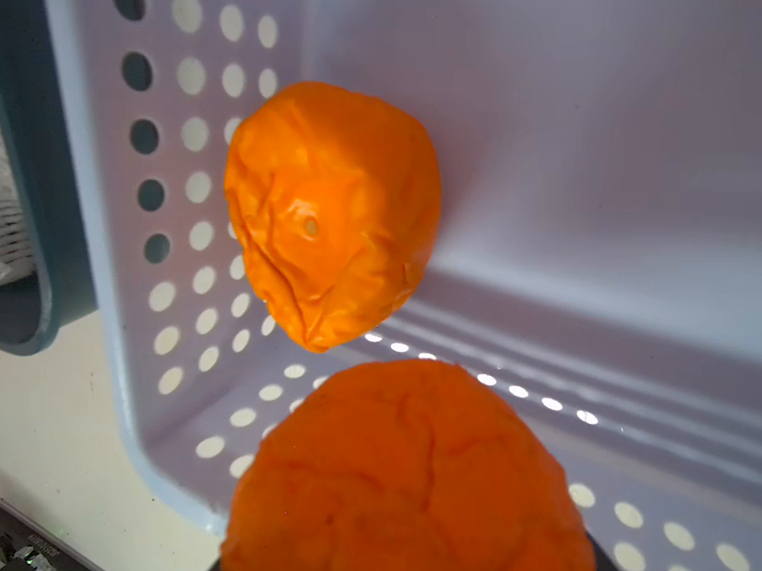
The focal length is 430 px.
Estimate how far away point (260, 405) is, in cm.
16.5
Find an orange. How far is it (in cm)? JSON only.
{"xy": [408, 550], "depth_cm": 6.3}
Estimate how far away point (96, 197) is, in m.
0.11
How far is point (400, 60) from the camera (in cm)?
14.6
